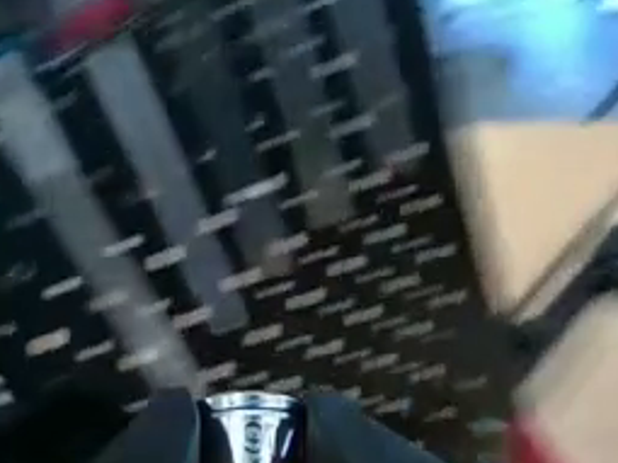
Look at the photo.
Q: Is point [355, 350] or is point [255, 185] the farther one from the camera?
A: point [355, 350]
Q: Which is the far one, point [56, 221] or point [103, 81]?
A: point [103, 81]
Q: How far back from the lens is point [379, 144], in m? A rough figure will do.
A: 0.32 m
Q: what depth is point [362, 56] at
Use m. A rough figure will do.
A: 0.31 m
Q: how far is it point [103, 81] to point [56, 221]
Use m. A rough figure will do.
A: 0.05 m
Q: Give the depth of point [483, 103] relative to the camera. Use m. A rough figure will do.
A: 3.46 m
